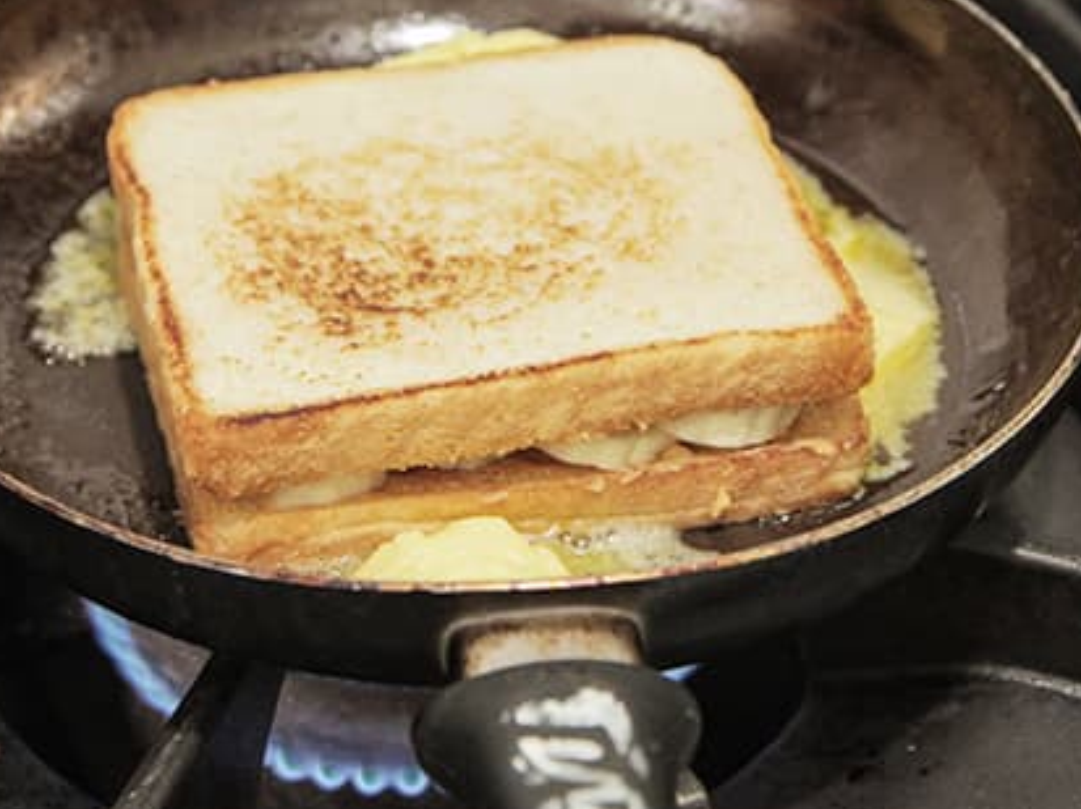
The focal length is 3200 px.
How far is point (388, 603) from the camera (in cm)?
47.5
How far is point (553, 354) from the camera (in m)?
0.533
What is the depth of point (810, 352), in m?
0.541
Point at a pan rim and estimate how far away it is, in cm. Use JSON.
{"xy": [577, 582], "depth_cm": 47.2}
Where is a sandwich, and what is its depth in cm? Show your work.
Location: (485, 299)
Edges: (119, 273), (867, 325)
Size in pixels = √((867 - 119)² + (325 - 273)²) = 750 px
Physical size ≈ 12.8 cm
Depth = focal length · physical size / size in pixels = 3200 · 12.8 / 750 = 54.6 cm
